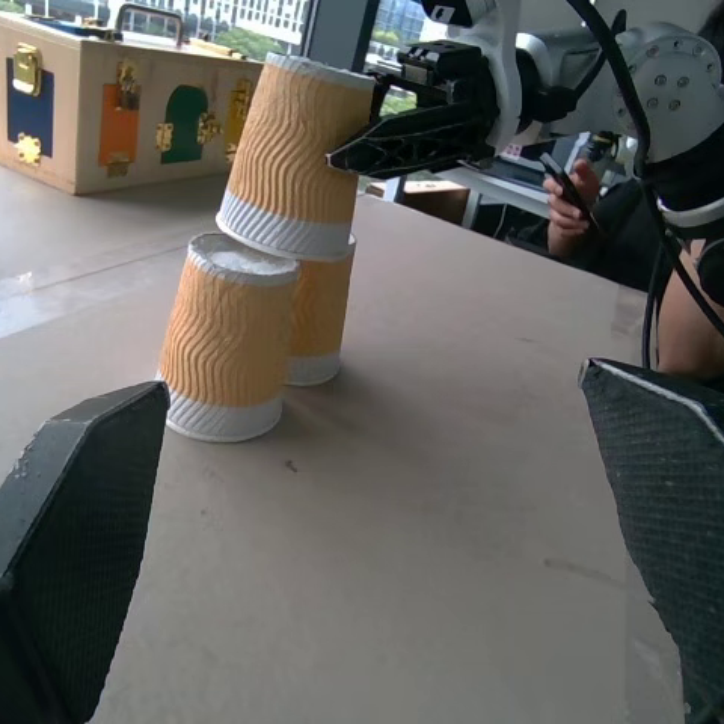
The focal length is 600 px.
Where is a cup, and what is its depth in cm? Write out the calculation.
Pixel: (288, 204)
Edges: (276, 254), (332, 68)
Size in pixels = √((332 - 276)² + (254 - 68)²) = 194 px
Real size ≈ 9.3 cm
Depth = focal length × real size / size in pixels = 600 × 9.3 / 194 = 28.8 cm
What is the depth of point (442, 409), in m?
0.37
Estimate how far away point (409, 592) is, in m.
0.24
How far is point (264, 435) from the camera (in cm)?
31.2
